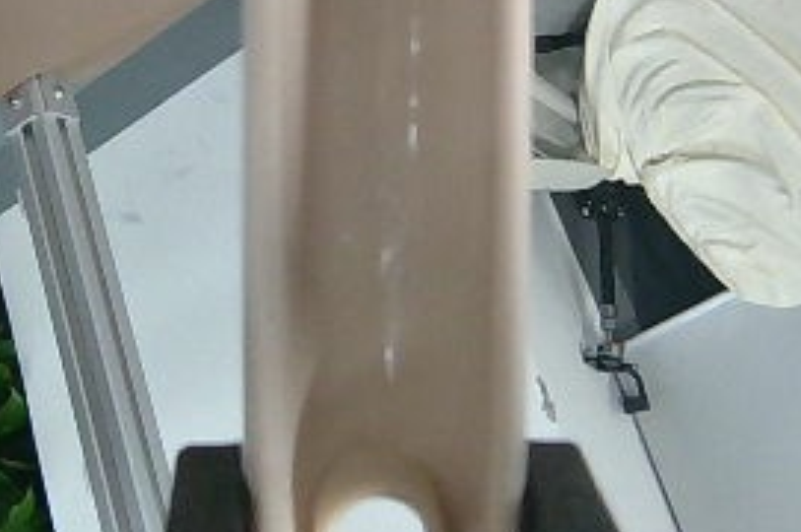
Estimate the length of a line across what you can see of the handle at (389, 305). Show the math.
Physical span: about 2.9 cm
Endpoints: (245, 304), (517, 307)
Span in the image = sqrt((517 - 245)^2 + (307 - 304)^2) = 272 px
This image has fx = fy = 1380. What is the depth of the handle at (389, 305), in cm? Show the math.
Depth = focal length * physical span / span in the image = 1380 * 2.9 / 272 = 14.7 cm
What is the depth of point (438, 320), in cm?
14.5
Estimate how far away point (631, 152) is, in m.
1.73
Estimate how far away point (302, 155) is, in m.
0.15
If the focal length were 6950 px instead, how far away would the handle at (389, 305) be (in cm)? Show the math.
Depth = focal length * physical span / span in the image = 6950 * 2.9 / 272 = 74.1 cm
